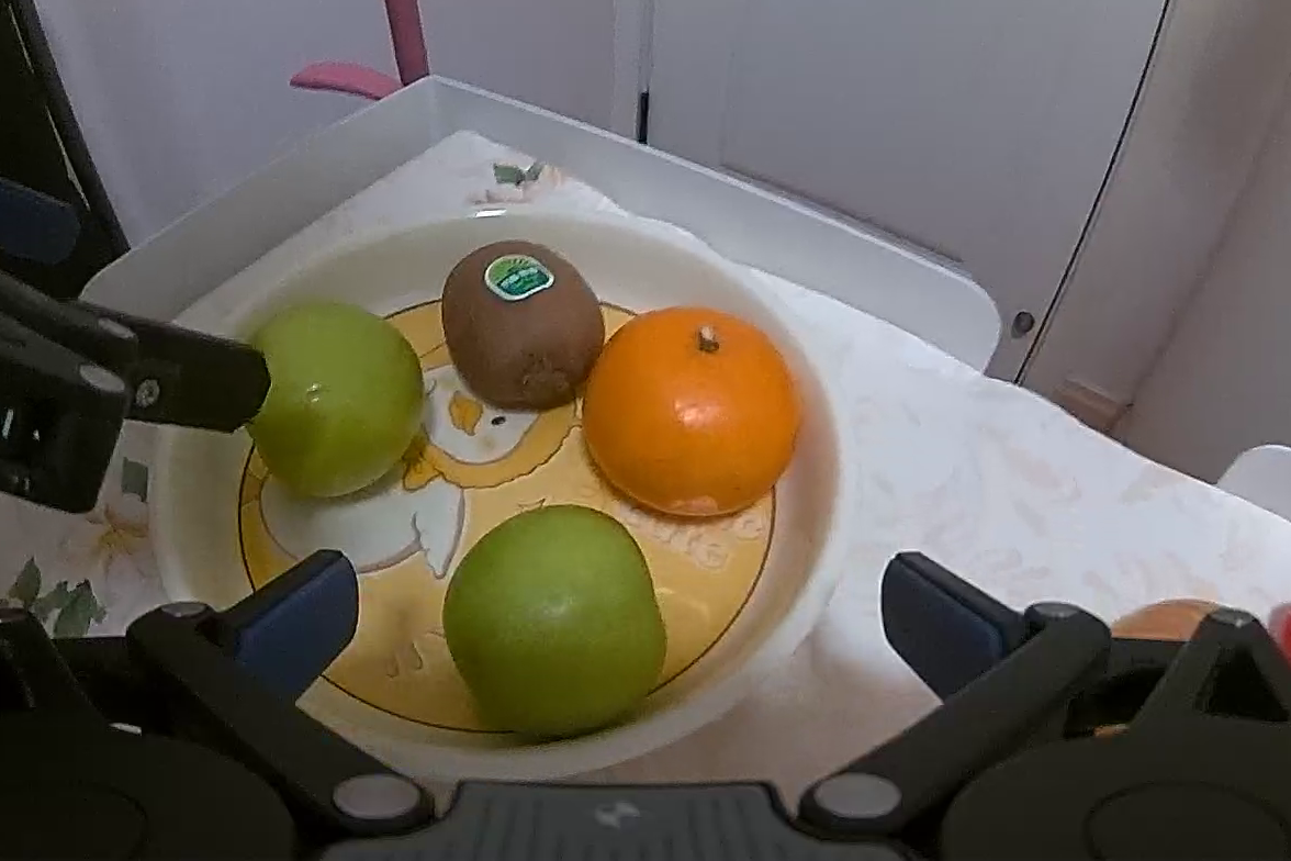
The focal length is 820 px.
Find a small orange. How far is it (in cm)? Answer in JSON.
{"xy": [691, 397], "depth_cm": 20.8}
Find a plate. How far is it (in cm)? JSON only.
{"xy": [745, 584], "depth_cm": 21.8}
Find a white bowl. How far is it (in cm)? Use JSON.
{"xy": [636, 267], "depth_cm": 28.6}
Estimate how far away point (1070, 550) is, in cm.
23.0
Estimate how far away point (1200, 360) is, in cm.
85.0
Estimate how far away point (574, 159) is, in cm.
34.0
